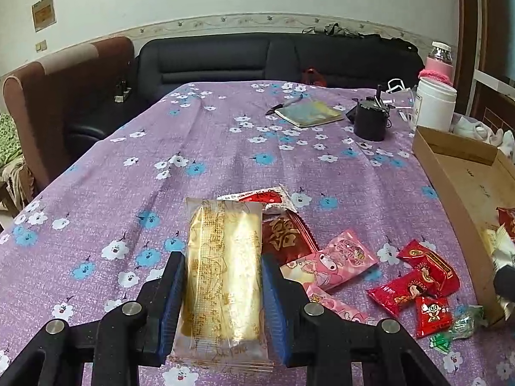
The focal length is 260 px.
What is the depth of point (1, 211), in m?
1.319
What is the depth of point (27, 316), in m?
0.157
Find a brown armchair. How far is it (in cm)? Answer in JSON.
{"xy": [46, 92], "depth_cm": 99.2}
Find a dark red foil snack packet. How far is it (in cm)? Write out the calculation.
Pixel: (287, 238)
Endpoints: (274, 216), (295, 259)
Size in pixels = √((295 − 274)² + (259 − 216)²) = 48 px
Physical size ≈ 3.8 cm
Depth = focal length × physical size / size in pixels = 260 × 3.8 / 48 = 20.6 cm
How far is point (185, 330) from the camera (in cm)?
10.1
